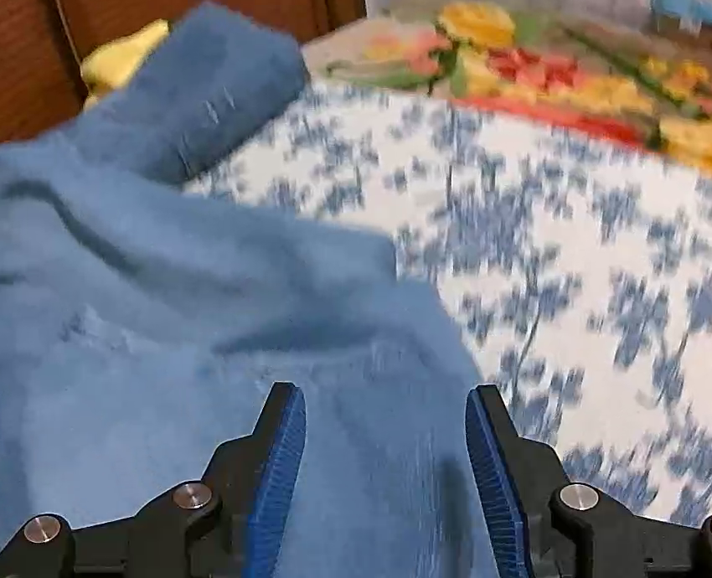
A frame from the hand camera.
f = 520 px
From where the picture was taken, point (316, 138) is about 40.9 centimetres away.
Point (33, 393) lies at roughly 19.0 centimetres from the camera.
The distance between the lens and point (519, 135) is 37.8 centimetres.
